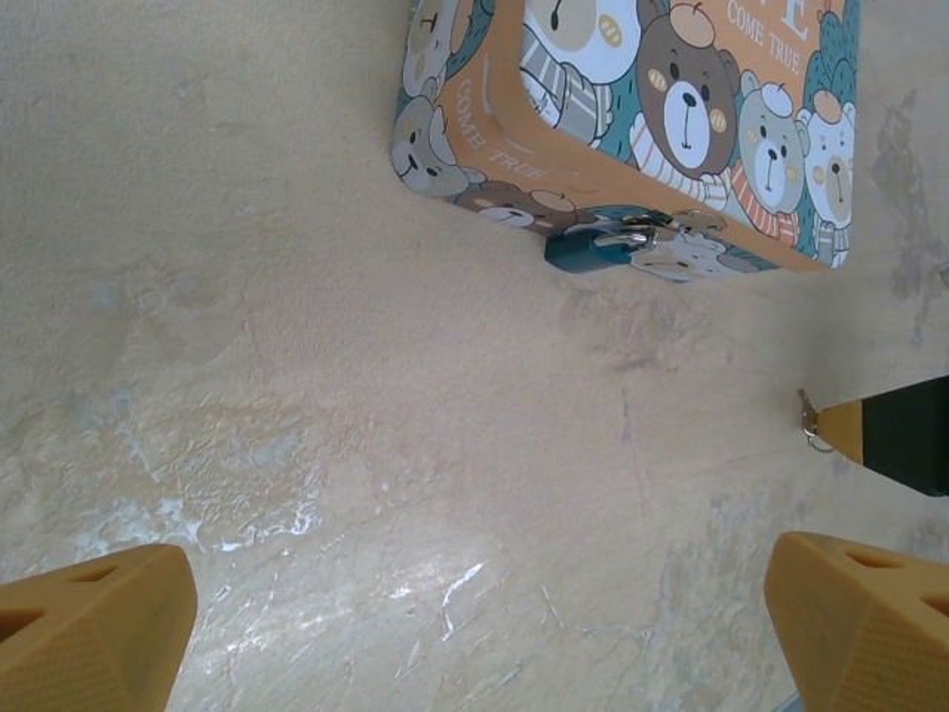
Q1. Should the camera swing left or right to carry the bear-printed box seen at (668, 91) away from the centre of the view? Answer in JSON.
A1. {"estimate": "left"}

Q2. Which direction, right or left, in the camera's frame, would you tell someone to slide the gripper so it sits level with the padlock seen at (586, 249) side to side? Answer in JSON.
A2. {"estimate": "right"}

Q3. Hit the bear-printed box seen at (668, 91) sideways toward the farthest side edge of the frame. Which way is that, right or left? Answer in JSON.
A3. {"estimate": "left"}

